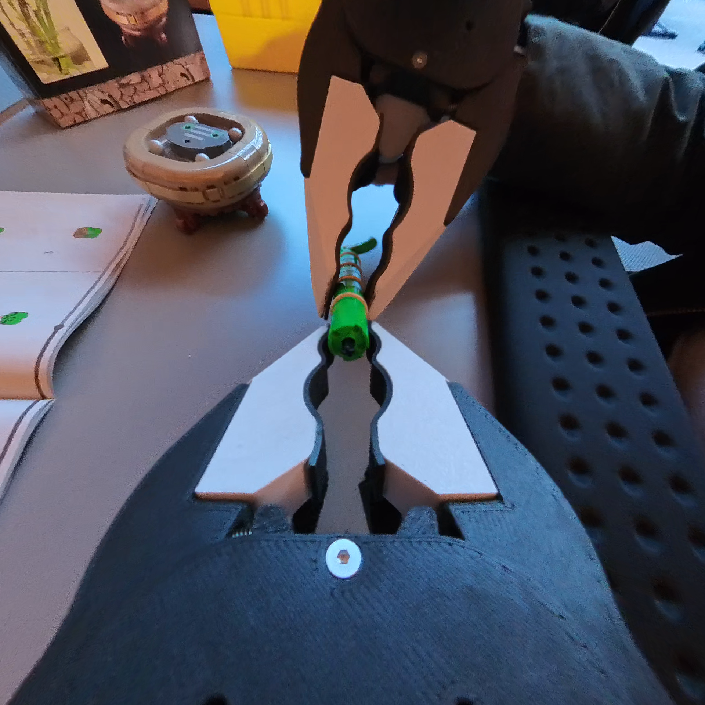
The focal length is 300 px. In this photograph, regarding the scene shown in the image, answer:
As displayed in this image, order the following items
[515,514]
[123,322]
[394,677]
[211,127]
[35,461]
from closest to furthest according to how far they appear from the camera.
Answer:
1. [394,677]
2. [515,514]
3. [35,461]
4. [123,322]
5. [211,127]

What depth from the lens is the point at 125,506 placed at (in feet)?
0.20

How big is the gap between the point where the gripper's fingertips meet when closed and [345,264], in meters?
0.04

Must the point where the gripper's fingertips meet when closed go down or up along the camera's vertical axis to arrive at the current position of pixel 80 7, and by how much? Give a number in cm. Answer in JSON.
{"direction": "up", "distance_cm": 30.8}

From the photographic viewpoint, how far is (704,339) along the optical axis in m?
0.27

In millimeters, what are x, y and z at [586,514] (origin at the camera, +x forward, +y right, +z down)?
(131, 103, 71)

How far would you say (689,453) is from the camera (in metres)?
0.15

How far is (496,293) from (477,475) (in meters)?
0.17

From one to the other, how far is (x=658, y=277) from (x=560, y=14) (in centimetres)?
81.2

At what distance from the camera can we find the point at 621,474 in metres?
0.14

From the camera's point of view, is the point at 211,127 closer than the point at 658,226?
Yes

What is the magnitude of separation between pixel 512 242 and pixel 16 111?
0.54 metres

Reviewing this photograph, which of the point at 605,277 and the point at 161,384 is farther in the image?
the point at 605,277

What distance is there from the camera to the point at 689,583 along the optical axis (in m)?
0.12

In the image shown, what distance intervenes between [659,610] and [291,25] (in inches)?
23.30

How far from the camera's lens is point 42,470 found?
0.15 metres

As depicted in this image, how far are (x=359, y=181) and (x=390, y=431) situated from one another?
0.463 ft

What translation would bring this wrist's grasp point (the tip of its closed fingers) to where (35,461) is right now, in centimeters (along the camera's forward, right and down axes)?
(0.1, -16.4, 7.1)

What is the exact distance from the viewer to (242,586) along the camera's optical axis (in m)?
0.05

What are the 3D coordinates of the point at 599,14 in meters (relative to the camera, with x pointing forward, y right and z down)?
(0.692, 0.578, -0.792)

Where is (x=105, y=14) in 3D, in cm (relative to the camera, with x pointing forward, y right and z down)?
(29.0, -24.2, -33.1)

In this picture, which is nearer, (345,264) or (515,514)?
(515,514)

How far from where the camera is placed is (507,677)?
0.04 metres

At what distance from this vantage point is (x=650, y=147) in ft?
0.69

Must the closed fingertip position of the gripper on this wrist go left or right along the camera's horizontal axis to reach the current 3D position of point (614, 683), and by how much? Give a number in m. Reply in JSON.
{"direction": "right", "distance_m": 0.035}

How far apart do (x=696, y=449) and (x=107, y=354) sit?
0.33m

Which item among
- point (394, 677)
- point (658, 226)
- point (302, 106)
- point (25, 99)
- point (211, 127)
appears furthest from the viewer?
point (25, 99)
